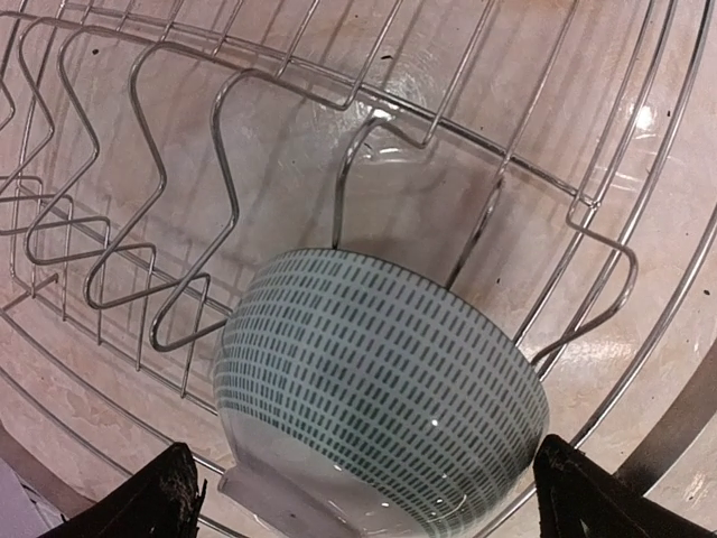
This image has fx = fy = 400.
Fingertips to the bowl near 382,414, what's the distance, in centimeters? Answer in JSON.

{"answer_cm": 2.7}

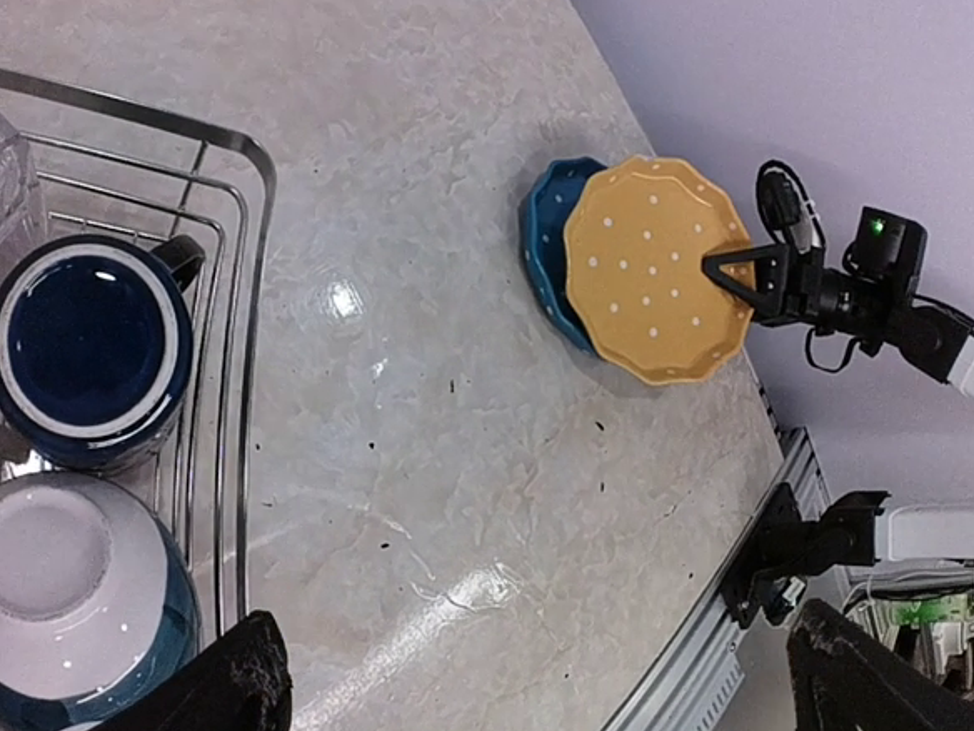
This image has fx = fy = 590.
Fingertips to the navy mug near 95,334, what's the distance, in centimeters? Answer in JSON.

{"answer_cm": 17.7}

